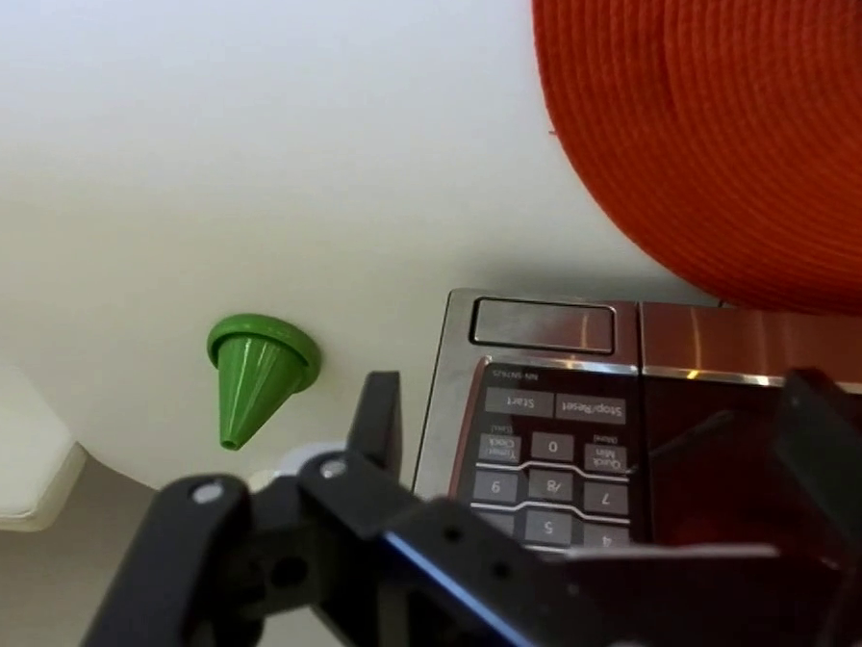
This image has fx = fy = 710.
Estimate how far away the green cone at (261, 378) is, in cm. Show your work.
Physical span ≈ 5.9 cm
Edges: (218, 385), (318, 371)
Span in the image = √((318 − 218)² + (385 − 371)²) = 101 px
Depth = focal length × physical span / span in the image = 710 × 5.9 / 101 = 41.5 cm
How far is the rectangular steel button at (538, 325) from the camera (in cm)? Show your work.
Physical span ≈ 6.1 cm
Edges: (475, 321), (612, 330)
Span in the image = √((612 − 475)² + (330 − 321)²) = 137 px
Depth = focal length × physical span / span in the image = 710 × 6.1 / 137 = 31.6 cm
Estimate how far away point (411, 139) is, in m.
0.31
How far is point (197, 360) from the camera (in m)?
0.46
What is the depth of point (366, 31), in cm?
27.3
